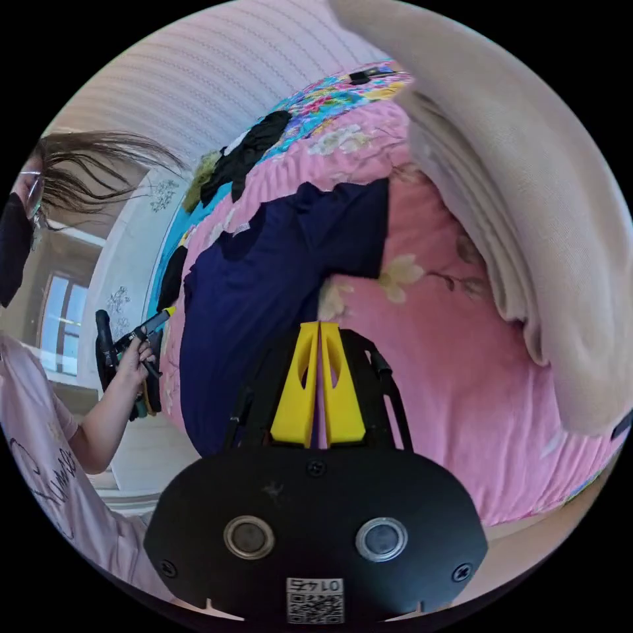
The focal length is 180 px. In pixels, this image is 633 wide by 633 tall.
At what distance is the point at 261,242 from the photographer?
0.366 m

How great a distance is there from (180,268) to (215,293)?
417 mm

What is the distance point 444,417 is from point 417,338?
0.088 m

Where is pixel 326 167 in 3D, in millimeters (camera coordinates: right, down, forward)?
(17, -317, 296)

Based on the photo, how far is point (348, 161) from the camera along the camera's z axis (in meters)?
0.268

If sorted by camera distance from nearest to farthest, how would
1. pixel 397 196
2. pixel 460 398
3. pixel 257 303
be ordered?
pixel 460 398, pixel 397 196, pixel 257 303

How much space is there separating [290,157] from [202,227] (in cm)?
50.8

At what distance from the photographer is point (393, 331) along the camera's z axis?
0.629 feet

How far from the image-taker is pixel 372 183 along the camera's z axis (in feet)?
0.783

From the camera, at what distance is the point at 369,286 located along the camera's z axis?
0.710ft

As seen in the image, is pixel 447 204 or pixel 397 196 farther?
pixel 397 196

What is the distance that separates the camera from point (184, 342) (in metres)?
0.475

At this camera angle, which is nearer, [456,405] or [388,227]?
[456,405]

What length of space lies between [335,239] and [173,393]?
70.6 cm

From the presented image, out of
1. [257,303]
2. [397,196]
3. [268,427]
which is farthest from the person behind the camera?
[257,303]

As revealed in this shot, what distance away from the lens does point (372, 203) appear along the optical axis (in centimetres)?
23.3

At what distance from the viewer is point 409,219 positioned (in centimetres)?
20.2

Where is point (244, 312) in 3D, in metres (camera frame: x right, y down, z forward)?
(-0.145, -0.022, 0.349)

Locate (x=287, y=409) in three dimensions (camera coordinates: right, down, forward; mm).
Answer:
(-12, 33, 67)

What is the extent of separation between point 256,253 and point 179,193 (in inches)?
67.69

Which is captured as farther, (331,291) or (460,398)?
(331,291)

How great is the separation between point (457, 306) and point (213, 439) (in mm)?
529

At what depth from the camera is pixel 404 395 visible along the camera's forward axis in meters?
0.174
